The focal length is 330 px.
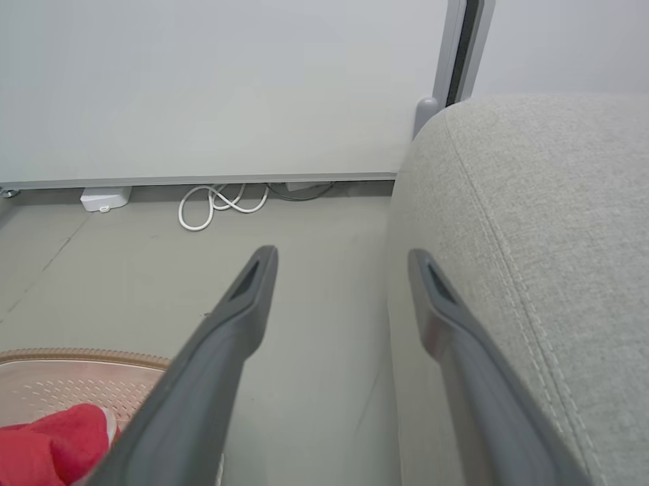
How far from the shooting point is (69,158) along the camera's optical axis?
0.687m

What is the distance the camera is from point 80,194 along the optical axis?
815mm

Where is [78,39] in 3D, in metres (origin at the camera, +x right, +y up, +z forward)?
(-0.397, 0.328, 0.529)

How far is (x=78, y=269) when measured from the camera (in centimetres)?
63.9

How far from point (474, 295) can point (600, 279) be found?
0.061m

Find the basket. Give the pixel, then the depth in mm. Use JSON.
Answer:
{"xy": [49, 378], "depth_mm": 369}

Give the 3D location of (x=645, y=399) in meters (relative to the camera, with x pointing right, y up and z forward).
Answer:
(0.120, -0.059, 0.111)

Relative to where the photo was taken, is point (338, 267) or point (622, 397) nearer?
point (622, 397)

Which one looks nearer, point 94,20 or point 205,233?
point 94,20

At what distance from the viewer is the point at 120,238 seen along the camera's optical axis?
0.698 m

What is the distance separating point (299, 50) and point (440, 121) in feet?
1.064

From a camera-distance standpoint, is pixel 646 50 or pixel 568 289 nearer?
pixel 568 289

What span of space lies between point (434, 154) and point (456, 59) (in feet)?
1.184

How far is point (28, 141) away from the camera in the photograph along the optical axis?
65.9 centimetres

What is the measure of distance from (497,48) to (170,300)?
2.294 ft

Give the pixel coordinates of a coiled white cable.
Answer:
(220, 203)

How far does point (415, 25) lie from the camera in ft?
1.656

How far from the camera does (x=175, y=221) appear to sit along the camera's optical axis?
729mm

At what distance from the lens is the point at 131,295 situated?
593 millimetres
